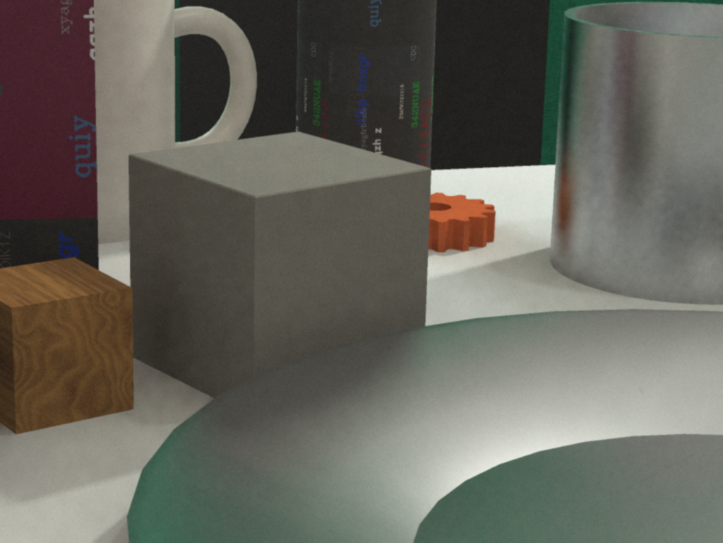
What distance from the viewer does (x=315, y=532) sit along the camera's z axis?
335 mm

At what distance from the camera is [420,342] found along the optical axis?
1.407 ft

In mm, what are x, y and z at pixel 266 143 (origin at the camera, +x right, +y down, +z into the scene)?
(-27, -36, 465)

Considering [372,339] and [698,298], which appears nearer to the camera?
[372,339]

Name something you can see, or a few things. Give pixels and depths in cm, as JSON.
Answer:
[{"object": "block", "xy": [63, 345], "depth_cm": 40.9}]

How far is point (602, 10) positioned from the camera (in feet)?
1.888

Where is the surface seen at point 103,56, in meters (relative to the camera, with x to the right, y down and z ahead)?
(-0.087, -0.072, 0.560)

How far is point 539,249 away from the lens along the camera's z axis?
58.6cm

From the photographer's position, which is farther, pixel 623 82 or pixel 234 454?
pixel 623 82

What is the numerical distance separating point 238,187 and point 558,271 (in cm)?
17.5

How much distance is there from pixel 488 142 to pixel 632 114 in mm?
2226

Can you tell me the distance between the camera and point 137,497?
32.8cm

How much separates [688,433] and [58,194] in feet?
0.588

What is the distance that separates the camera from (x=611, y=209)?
0.530 m

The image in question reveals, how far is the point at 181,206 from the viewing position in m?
0.431

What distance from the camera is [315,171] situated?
0.434 meters

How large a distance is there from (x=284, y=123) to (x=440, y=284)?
1984 millimetres

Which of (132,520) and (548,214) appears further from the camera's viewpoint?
(548,214)
